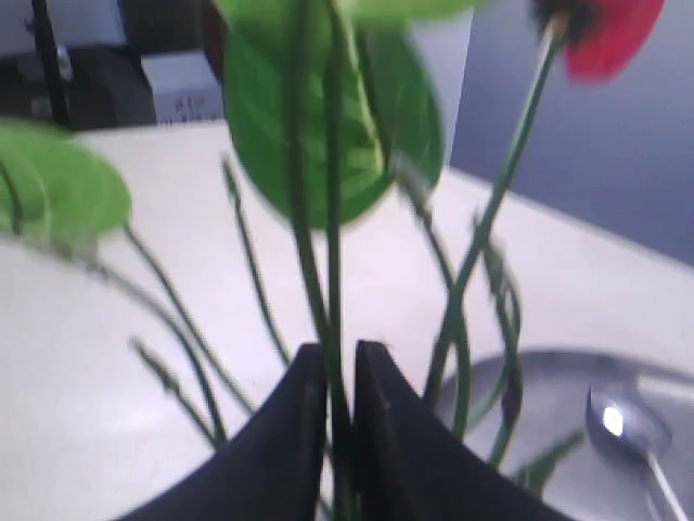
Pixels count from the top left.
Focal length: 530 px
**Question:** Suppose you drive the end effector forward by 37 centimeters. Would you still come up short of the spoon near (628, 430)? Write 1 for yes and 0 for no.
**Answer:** 0

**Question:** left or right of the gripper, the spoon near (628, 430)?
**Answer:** right

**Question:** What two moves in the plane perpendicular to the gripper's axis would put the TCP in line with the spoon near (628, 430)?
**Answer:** 16.5 centimeters to the right; 13.9 centimeters down

